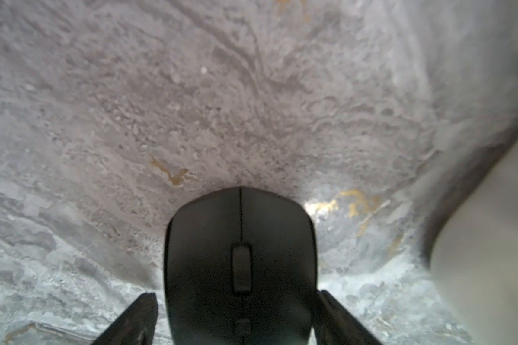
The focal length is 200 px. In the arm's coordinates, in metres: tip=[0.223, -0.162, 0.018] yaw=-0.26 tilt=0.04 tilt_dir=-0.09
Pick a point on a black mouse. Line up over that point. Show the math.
Black mouse: at (248, 295)
Spot straight below the gripper: (233, 298)
Offset right in the picture ~ 0.005 m
Offset up in the picture ~ 0.022 m
Picture right, in the arm's axes = (cos(yaw), sin(yaw)) = (cos(-0.26), sin(-0.26)) = (0.966, -0.257)
Picture up, in the arm's axes = (-sin(yaw), cos(yaw)) = (0.257, 0.966)
Move = offset right * picture right + offset up * picture up = 0.005 * (0.966, -0.257) + 0.022 * (0.257, 0.966) = (0.010, 0.020) m
Goal = tip + move = (0.223, -0.162) + (0.010, 0.020) = (0.233, -0.142) m
Distance to move = sqrt(0.010**2 + 0.020**2) = 0.022 m
Lined up before moving (within 0.02 m)? 0.022 >= 0.02, so no
